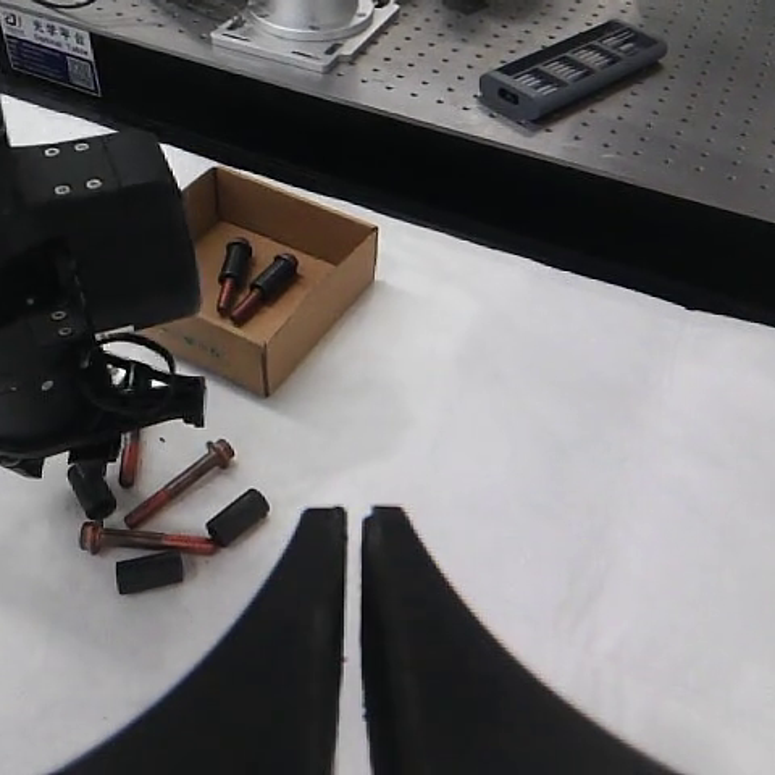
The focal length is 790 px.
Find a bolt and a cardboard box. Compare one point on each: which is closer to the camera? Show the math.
Bolt: at (217, 456), depth ≈ 47.5 cm
Cardboard box: at (228, 205), depth ≈ 63.1 cm
Compare the depths: 47.5 < 63.1
Answer: bolt
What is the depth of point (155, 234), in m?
0.299
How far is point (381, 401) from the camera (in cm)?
52.1
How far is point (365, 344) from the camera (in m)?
0.555
